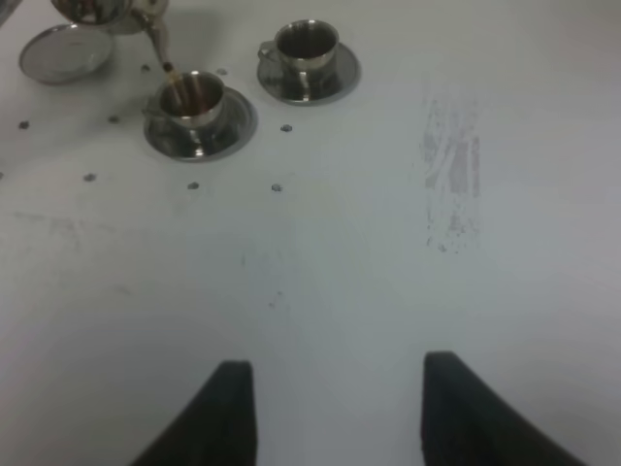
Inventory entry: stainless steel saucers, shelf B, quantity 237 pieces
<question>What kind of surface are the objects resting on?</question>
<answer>A scuffed white tabletop with small holes</answer>
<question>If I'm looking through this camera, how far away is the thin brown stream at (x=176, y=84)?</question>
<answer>510 millimetres</answer>
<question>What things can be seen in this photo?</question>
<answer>Metal cups, saucers, a pouring pot, a round lid or dish, gripper fingers</answer>
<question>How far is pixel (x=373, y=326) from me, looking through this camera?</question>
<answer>401 millimetres</answer>
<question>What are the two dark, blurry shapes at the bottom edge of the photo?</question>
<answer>Gripper fingers</answer>
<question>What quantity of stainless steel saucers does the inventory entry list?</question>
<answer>237 pieces</answer>
